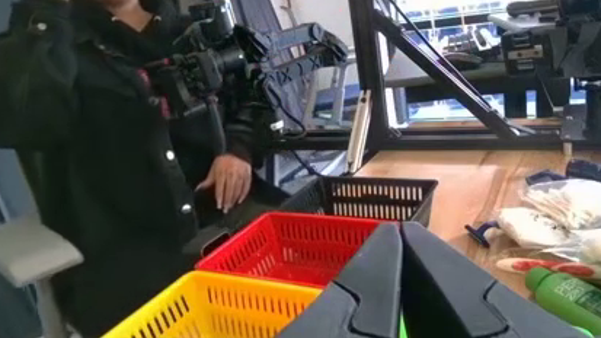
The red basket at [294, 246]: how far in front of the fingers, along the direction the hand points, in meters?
about 0.32 meters
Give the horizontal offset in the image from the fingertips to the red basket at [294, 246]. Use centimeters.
left by 8 centimeters
